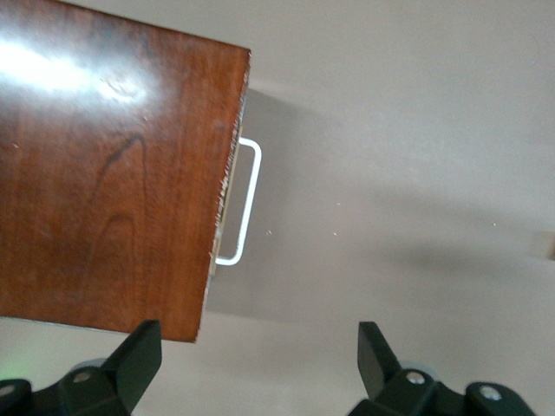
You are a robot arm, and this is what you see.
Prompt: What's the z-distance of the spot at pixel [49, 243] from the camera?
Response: 0.365 metres

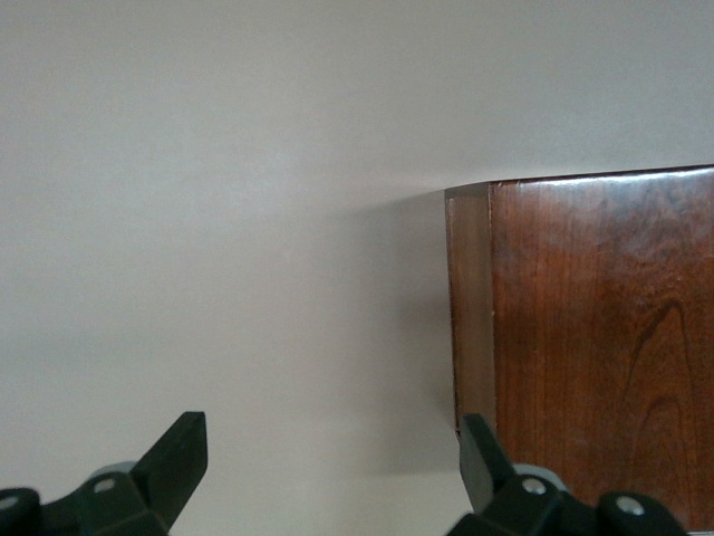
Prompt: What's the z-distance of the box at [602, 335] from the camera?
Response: 0.380 metres

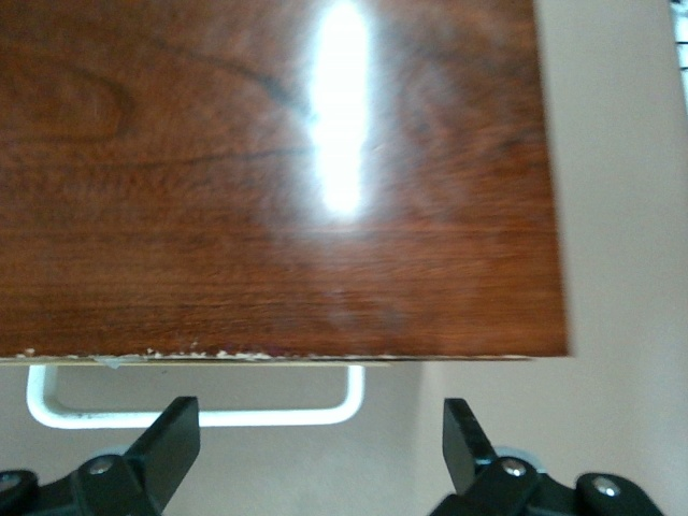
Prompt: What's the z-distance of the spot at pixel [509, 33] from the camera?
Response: 0.221 metres

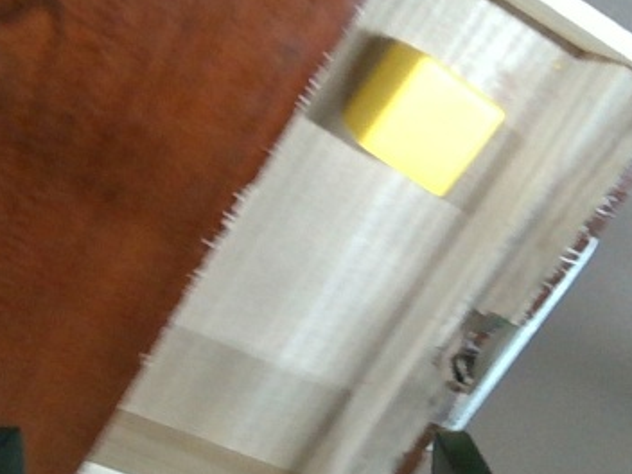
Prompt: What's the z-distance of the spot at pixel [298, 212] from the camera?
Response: 0.377 metres

